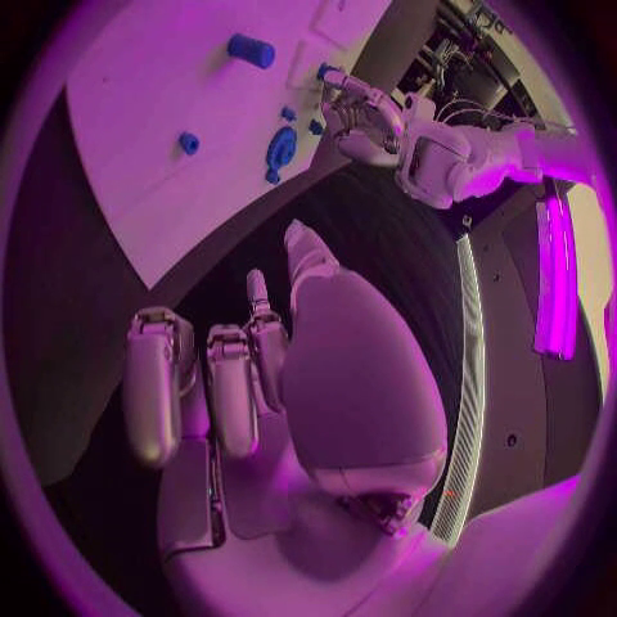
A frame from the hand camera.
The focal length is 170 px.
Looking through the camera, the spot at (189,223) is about 17 centimeters away.
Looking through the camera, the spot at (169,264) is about 18 centimeters away.
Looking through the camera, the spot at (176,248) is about 18 centimeters away.
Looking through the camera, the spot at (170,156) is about 9 centimeters away.
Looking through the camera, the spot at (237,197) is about 23 centimeters away.
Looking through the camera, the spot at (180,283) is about 24 centimeters away.
